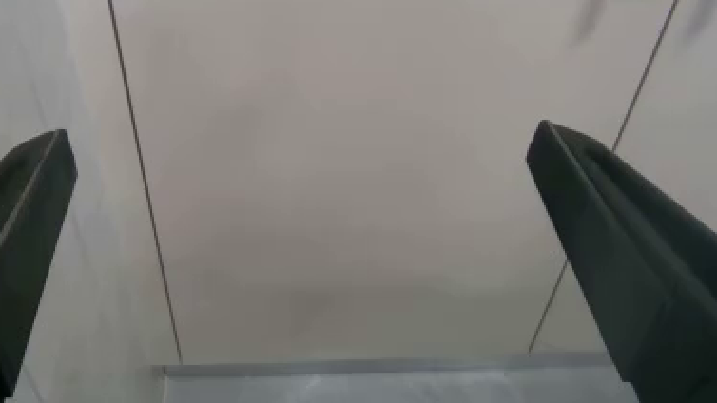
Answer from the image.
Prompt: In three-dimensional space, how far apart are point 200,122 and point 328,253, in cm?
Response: About 24.1 cm apart.

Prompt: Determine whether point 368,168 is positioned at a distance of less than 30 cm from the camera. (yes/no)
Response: No.

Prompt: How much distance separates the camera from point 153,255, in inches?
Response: The camera is 27.5 in from point 153,255.

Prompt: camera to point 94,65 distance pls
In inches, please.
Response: About 20.6 in from the camera.

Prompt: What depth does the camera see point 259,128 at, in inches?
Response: I'd estimate 23.8 in.

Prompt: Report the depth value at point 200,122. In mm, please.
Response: Around 589 mm.

